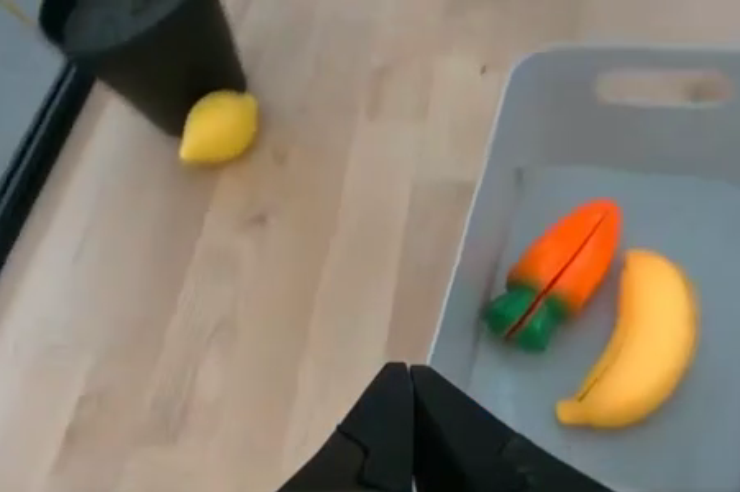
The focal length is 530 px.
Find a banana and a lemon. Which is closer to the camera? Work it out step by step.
Banana: at (635, 374), depth ≈ 22.9 cm
Lemon: at (220, 128), depth ≈ 35.2 cm
Compare the depths: 22.9 < 35.2
Closer to the camera: banana
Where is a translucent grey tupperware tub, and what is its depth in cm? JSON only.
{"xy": [709, 169], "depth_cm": 28.4}
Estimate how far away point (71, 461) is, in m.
0.308
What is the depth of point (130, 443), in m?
0.304
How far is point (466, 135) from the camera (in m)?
0.343
